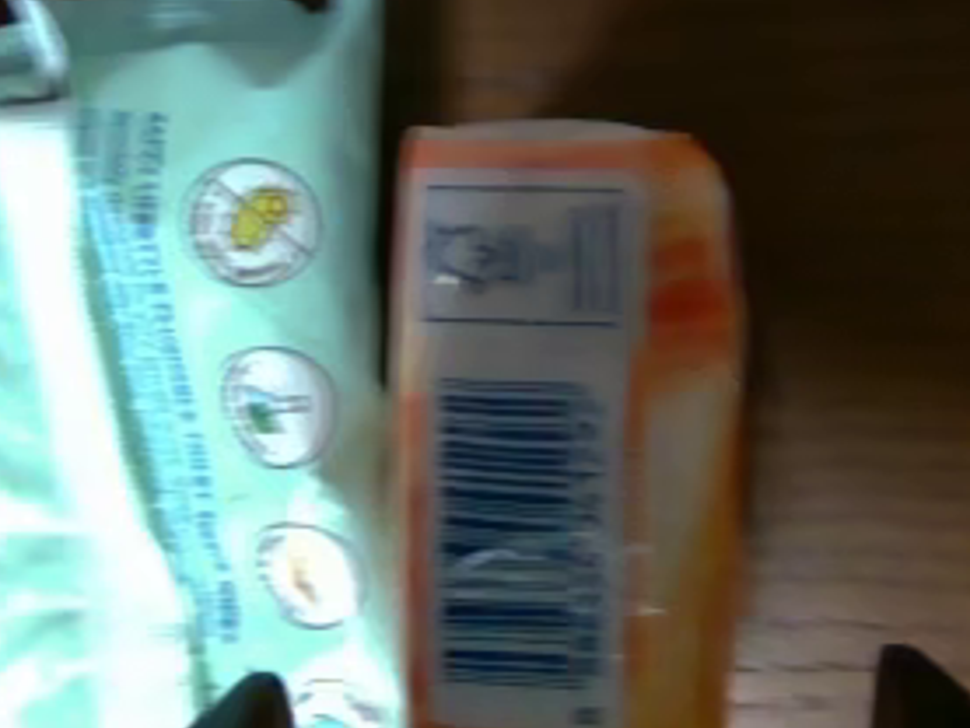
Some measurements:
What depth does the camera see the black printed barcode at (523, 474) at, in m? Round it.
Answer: ~0.09 m.
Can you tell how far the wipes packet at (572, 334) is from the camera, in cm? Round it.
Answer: ~9 cm.
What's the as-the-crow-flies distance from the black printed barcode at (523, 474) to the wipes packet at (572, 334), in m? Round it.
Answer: ~0.01 m.
